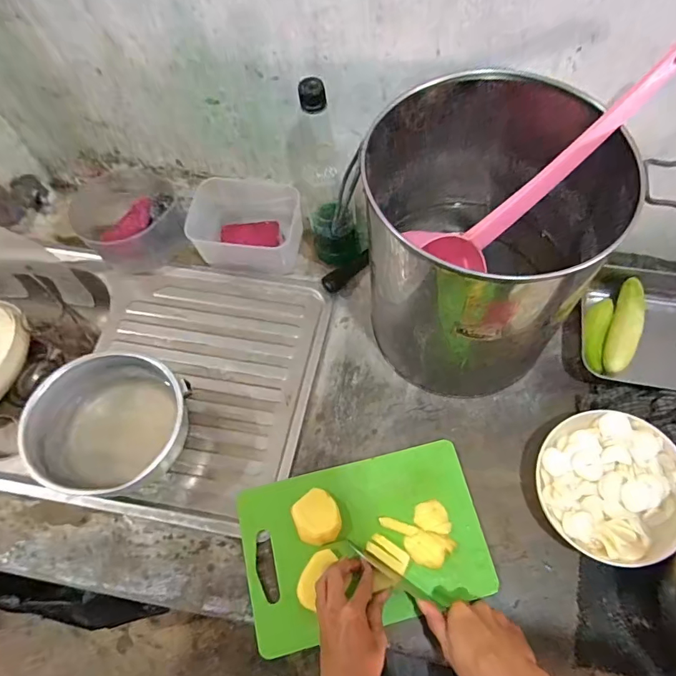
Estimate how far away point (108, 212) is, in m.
0.68
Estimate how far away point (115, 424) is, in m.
0.56
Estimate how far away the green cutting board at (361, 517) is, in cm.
57.6
